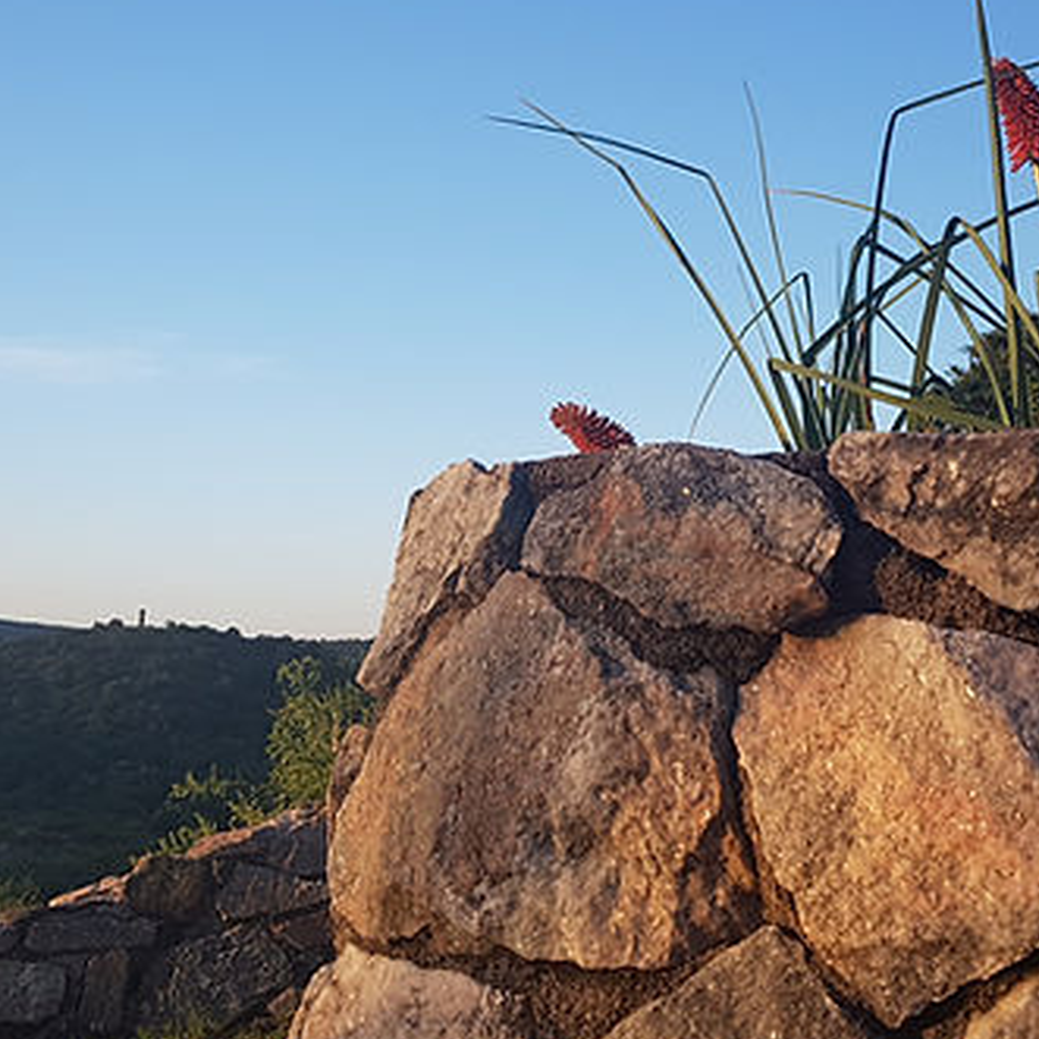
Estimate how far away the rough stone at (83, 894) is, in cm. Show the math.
Edge pixels: (46, 903), (125, 897)
True size ≈ 36.9 cm
Size in pixels = √((125 - 46)² + (903 - 897)²) = 79 px
Focal length ≈ 1790 px
Depth = focal length · true size / size in pixels = 1790 · 36.9 / 79 = 836.1 cm
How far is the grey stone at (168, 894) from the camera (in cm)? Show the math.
Edge pixels: (123, 888), (213, 888)
True size ≈ 40.9 cm
Size in pixels = 213 - 123 = 90 px
Depth = focal length · true size / size in pixels = 1790 · 40.9 / 90 = 813.5 cm
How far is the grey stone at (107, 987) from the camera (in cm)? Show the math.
Edge pixels: (110, 949), (97, 1038)
True size ≈ 39.6 cm
Size in pixels = √((110 - 97)² + (1038 - 949)²) = 90 px
Depth = focal length · true size / size in pixels = 1790 · 39.6 / 90 = 787.6 cm
